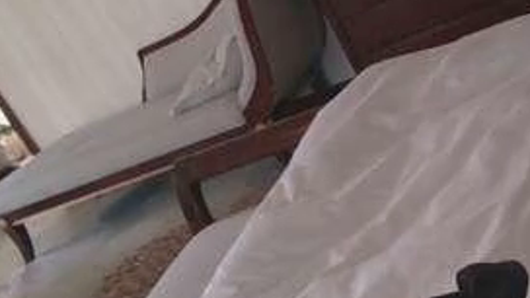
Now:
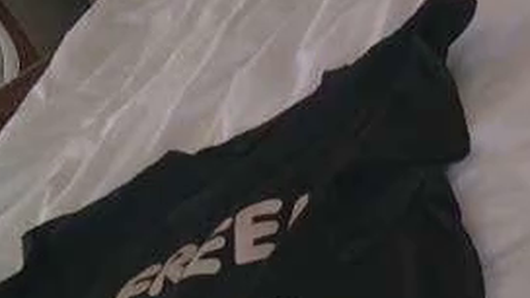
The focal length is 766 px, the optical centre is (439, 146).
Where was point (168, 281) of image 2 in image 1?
out of view
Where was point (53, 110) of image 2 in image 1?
[300, 220]
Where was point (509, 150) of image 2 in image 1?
out of view
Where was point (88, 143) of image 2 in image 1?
[338, 296]
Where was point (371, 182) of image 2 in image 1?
out of view
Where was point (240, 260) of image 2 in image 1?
out of view
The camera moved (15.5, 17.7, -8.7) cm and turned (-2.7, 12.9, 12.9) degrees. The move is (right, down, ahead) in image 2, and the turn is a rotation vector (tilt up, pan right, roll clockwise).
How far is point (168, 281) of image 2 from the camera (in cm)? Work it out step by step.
Match in image 1: out of view, so can't triangulate
Depth by eye ≈ 55.5 cm
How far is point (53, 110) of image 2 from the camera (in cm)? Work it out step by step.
Match in image 1: (300, 220)
Lens distortion: small
Corrected for the turn = (300, 220) rotated by (2.7, -12.9, -12.9) degrees = (131, 239)
Parallax in y = 239 - 110 = 129 px
Pixels from centre = 239 - 146 = 93 px
Depth = (focal length × move down - pixels from centre × move ahead) / parallax = (766 × 17.7 - 93 × (-8.7)) / 129 = (13558.2 - (-809.1)) / 129 = 14367.3 / 129 = 111.4 cm
